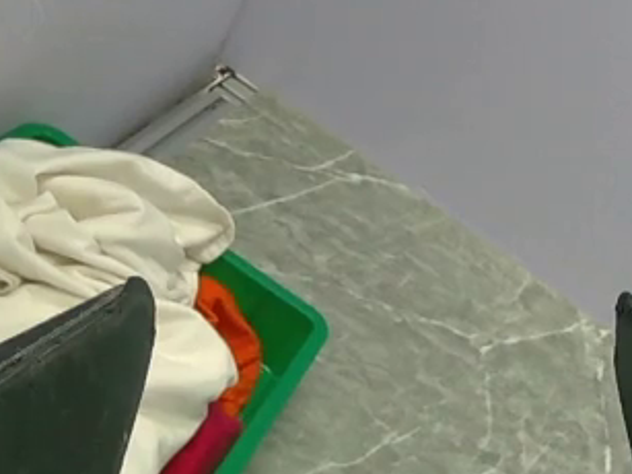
depth reading for the surface at <243, 301> = 22 inches
depth reading for the surface at <262, 384> = 22 inches
the surface at <71, 452> z distance from camera = 5 inches
the surface at <106, 376> distance from viewpoint = 5 inches
